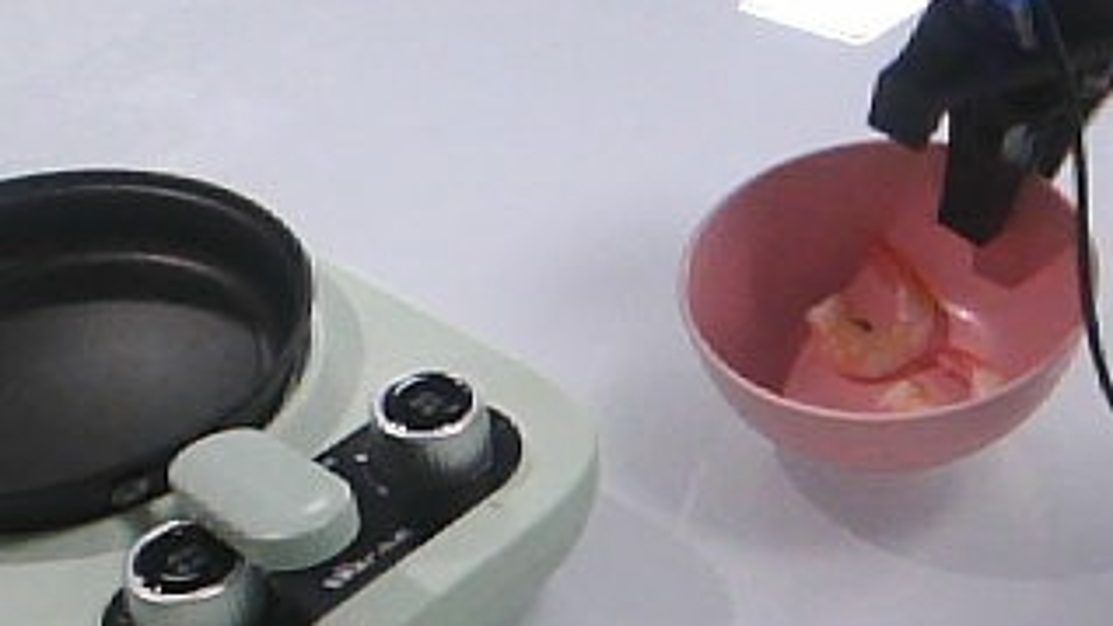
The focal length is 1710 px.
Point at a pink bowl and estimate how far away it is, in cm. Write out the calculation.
Pixel: (782, 246)
Edges: (684, 304), (1079, 304)
Size in pixels = 1079 - 684 = 395 px
True size ≈ 13.0 cm
Distance = focal length × true size / size in pixels = 1710 × 13.0 / 395 = 56.3 cm
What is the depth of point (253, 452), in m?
0.45
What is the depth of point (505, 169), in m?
0.74
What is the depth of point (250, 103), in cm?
78.8
